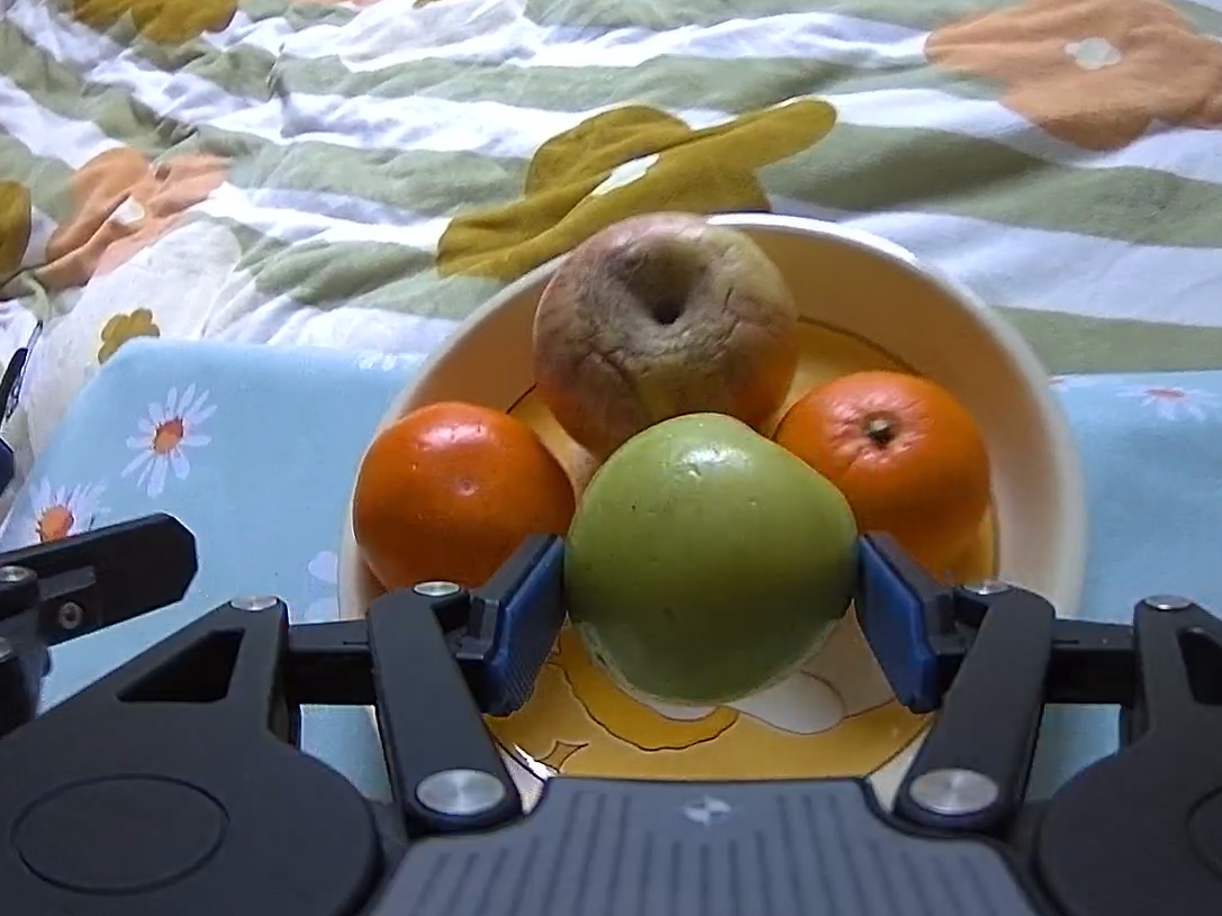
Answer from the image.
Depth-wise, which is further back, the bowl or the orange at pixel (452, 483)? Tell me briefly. Probably the bowl.
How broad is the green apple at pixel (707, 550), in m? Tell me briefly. 0.044 m
